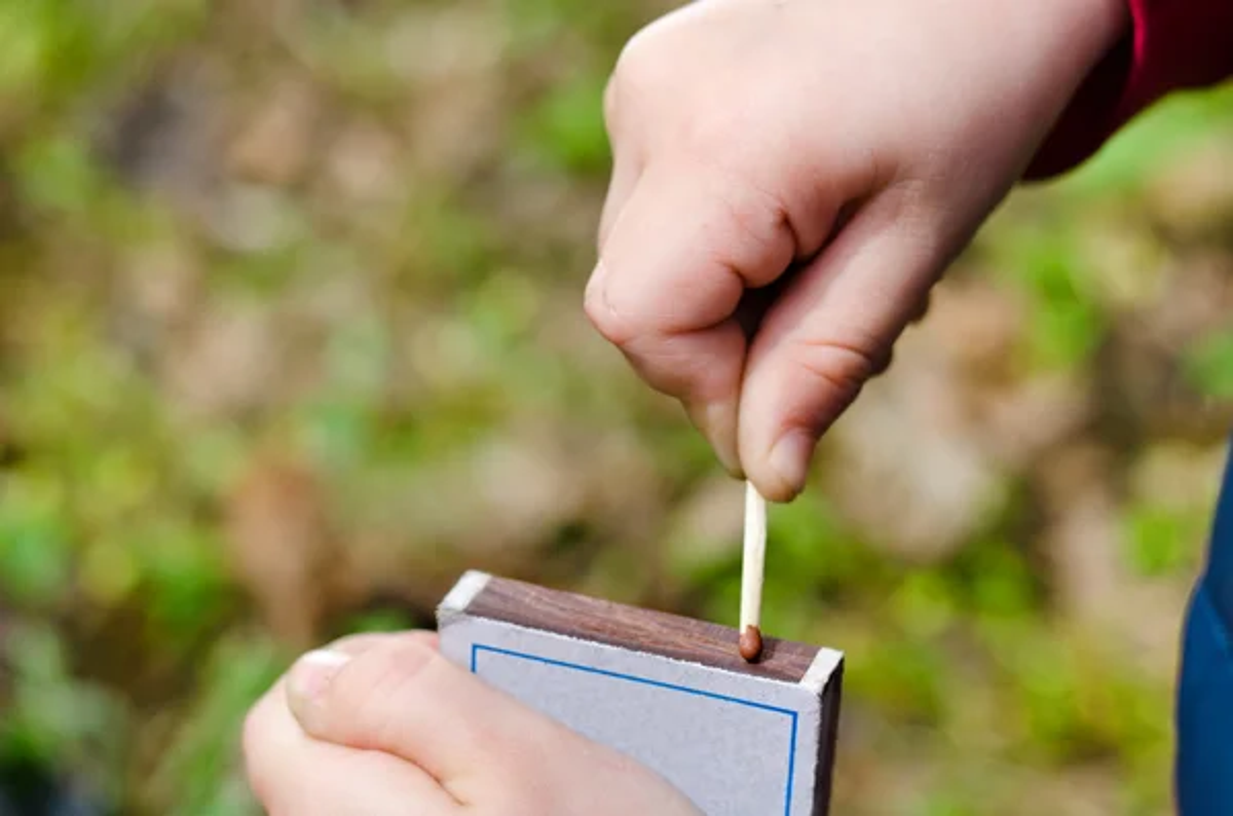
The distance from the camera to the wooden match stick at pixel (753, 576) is 284 millimeters.
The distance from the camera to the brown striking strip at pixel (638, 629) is 284 millimeters.
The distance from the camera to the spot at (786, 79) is 290 millimeters.
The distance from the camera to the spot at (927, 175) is 295 millimeters.
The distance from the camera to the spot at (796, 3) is 298 millimeters.
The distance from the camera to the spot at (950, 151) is 295 millimeters.
